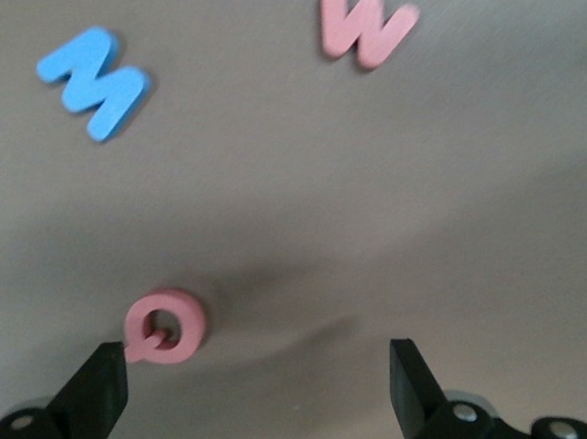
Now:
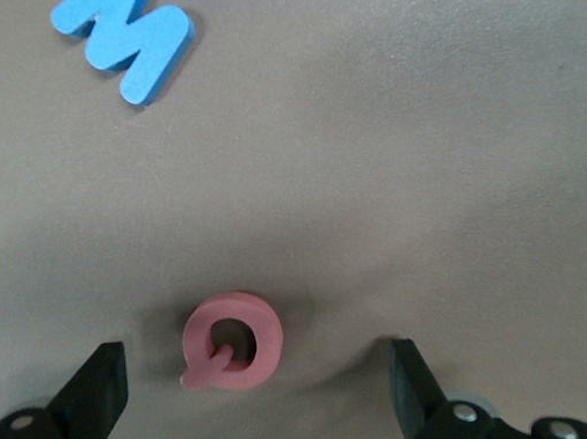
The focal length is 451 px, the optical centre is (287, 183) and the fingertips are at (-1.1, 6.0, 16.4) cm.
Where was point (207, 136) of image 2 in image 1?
[156, 165]
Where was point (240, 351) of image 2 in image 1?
[171, 334]
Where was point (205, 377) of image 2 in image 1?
[141, 352]
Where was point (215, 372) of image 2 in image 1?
[149, 349]
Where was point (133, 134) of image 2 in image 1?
[98, 160]
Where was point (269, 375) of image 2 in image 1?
[191, 354]
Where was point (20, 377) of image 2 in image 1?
[17, 355]
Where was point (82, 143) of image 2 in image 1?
[57, 164]
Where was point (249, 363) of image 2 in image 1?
[177, 343]
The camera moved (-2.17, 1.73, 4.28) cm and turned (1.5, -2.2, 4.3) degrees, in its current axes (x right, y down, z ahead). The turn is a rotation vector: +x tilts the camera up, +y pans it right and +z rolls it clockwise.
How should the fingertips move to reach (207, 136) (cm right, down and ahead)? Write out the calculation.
Match in image 1: (156, 165)
Lens distortion: small
Without the rotation = (156, 165) rotated by (-1.5, 2.2, -4.3) degrees = (174, 186)
Shift in y = 186 - 136 = 50 px
Pixels from centre = 186 - 183 = 3 px
Depth = (focal length · move down - pixels from centre · move ahead) / shift = (451 · 1.73 - 3 · 4.28) / 50 = (780.23 - 12.84) / 50 = 767.39 / 50 = 15.3 cm
Right of the camera = (x - centre x) · depth / focal length = (207 - 287) · 15.3 / 451 = -2.7 cm
Down from the camera = (y - centre y) · depth / focal length = (136 - 183) · 15.3 / 451 = -1.6 cm
Offset = (right, down, depth) - fingertips = (-2.7, -1.6, 15.3) - (-1.1, 6.0, 16.4) = (-1.6, -7.6, -1.1) cm
Would closing now pinch that exact spot? no
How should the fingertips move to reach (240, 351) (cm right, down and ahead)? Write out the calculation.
Match in image 1: (171, 334)
Lens distortion: small
Without the rotation = (171, 334) rotated by (-1.5, 2.2, -4.3) degrees = (200, 354)
Shift in x = 200 - 240 = -40 px
Pixels from centre = 200 - 287 = -87 px
Depth = (focal length · move right - pixels from centre · move ahead) / shift = (451 · (-2.17) - (-87) · 4.28) / (-40) = (-978.67 - (-372.36)) / (-40) = -606.31 / (-40) = 15.2 cm
Right of the camera = (x - centre x) · depth / focal length = (240 - 287) · 15.2 / 451 = -1.6 cm
Down from the camera = (y - centre y) · depth / focal length = (351 - 183) · 15.2 / 451 = 5.7 cm
Offset = (right, down, depth) - fingertips = (-1.6, 5.7, 15.2) - (-1.1, 6.0, 16.4) = (-0.5, -0.3, -1.2) cm
Would closing now pinch that exact spot? yes
